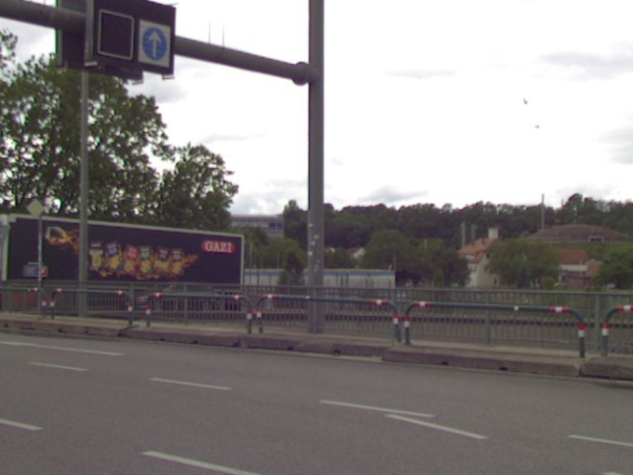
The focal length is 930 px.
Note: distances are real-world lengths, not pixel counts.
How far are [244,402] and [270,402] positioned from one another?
0.32m

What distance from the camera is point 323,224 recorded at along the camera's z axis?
20.4m

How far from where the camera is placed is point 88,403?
35.8ft

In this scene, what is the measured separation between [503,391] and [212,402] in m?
3.96

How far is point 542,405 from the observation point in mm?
11032

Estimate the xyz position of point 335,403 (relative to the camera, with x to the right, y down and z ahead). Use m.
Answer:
(0.22, 1.93, 11.02)

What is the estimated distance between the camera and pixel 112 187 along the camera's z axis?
51.8 metres

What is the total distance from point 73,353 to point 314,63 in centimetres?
788

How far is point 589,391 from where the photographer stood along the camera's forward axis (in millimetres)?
12456

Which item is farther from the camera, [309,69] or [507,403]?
[309,69]

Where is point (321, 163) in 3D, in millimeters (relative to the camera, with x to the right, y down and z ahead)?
(101, -1582, 20394)

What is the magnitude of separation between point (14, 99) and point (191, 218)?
11886mm

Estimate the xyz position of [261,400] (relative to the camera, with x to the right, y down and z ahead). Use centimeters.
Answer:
(-67, 193, 1125)

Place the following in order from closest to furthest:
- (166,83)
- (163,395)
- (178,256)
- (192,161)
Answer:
(163,395), (166,83), (178,256), (192,161)

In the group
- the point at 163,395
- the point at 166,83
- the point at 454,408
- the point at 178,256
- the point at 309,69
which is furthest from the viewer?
the point at 178,256

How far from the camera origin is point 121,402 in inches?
431

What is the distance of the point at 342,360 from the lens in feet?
51.4

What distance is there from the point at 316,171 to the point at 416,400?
31.0 feet

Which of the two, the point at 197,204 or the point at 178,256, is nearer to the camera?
the point at 178,256

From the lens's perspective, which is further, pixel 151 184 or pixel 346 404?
pixel 151 184

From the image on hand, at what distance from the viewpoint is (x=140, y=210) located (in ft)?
164

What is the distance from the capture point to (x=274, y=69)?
764 inches

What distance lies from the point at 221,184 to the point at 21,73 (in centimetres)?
1268
